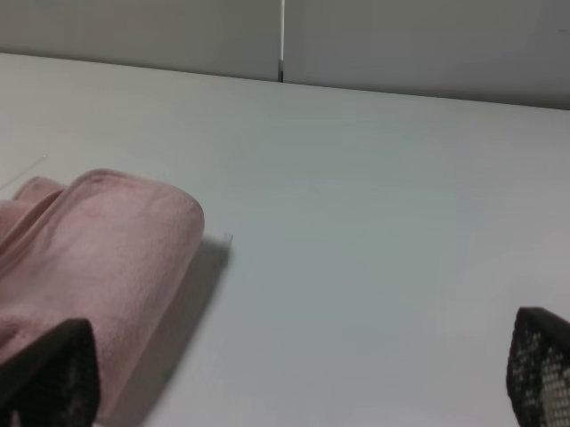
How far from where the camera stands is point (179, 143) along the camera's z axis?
57.6 cm

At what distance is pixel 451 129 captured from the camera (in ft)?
2.009

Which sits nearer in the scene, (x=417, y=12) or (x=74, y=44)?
(x=417, y=12)

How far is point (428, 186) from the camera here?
0.547m

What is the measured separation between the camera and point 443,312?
0.444 metres

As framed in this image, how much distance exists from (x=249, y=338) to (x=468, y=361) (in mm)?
167

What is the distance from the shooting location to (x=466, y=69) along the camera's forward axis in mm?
628

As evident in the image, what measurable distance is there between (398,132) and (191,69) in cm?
26.7

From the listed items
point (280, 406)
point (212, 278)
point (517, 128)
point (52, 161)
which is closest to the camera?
point (280, 406)

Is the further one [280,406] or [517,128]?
[517,128]

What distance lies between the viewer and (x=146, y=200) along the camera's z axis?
439 millimetres

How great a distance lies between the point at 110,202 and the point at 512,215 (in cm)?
36.8

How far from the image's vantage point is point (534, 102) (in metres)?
0.649

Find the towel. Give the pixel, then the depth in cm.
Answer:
(97, 239), 41.6 cm

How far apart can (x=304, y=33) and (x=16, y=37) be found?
1.174ft

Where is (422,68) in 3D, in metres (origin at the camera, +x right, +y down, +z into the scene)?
(0.158, -0.170, 0.634)

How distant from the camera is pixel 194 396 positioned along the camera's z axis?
38.7cm

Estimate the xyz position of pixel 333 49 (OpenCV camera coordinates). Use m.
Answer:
(0.054, -0.192, 0.629)
